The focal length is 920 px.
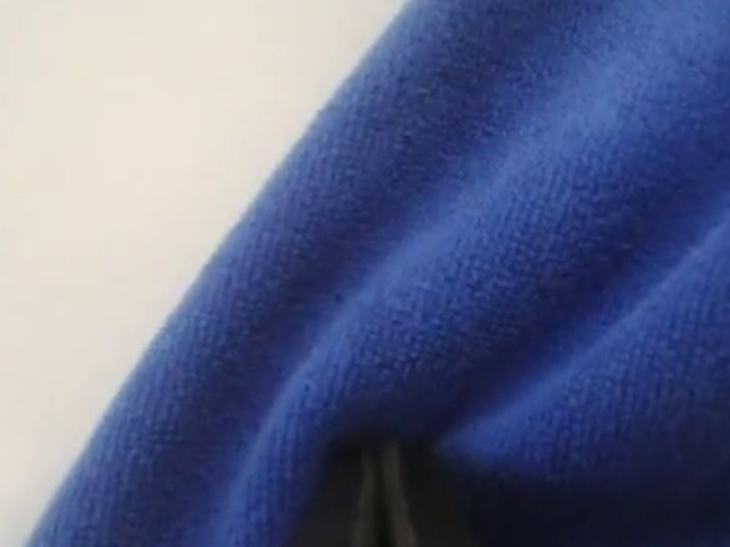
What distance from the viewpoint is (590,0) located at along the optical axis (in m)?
0.116

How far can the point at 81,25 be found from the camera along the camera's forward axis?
123 mm

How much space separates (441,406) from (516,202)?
0.026 m

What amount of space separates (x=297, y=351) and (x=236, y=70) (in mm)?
40

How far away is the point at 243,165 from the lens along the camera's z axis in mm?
124

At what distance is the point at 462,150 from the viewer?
0.115 m

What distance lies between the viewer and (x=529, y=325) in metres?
0.111

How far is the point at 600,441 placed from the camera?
0.353 ft

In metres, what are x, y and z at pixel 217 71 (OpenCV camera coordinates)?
(-0.020, -0.027, 0.124)

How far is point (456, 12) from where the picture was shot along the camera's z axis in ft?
0.372

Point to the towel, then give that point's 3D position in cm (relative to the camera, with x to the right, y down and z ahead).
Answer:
(611, 241), at (3.0, -0.4, 11.1)

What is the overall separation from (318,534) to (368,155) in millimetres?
46

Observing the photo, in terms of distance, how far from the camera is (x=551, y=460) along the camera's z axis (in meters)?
0.108

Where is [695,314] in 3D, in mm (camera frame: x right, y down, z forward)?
(39, 5, 109)

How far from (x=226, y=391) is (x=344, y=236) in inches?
0.95
